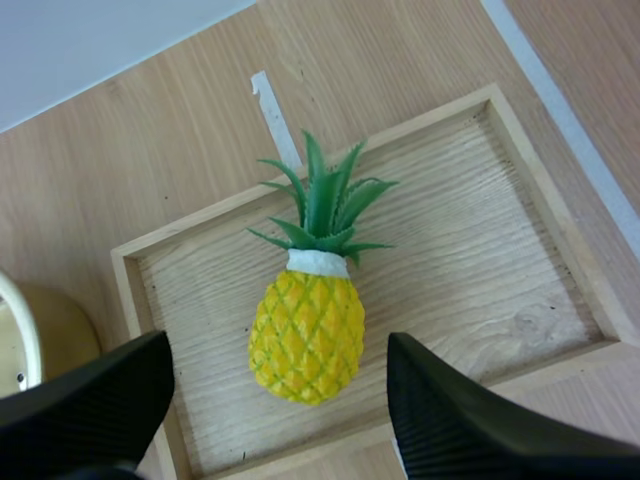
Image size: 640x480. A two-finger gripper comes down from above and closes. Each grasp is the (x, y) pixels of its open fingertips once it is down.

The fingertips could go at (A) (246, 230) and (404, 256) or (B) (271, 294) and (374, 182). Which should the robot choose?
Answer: A

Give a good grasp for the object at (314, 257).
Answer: [[260, 285], [379, 301]]

